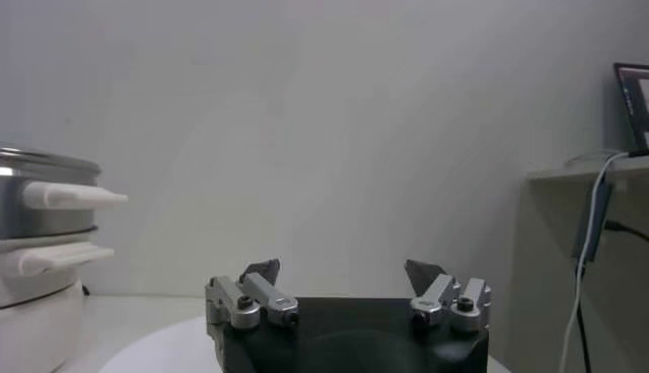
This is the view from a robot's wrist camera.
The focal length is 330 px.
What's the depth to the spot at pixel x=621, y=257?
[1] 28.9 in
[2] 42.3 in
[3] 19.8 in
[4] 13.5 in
1
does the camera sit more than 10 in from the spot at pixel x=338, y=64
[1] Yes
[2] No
1
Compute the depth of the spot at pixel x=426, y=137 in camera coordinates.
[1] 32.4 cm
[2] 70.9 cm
2
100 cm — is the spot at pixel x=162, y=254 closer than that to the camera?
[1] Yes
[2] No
1
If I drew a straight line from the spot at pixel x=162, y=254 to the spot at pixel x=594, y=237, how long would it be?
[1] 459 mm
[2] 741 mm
2
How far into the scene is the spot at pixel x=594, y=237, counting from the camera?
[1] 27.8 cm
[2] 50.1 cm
2
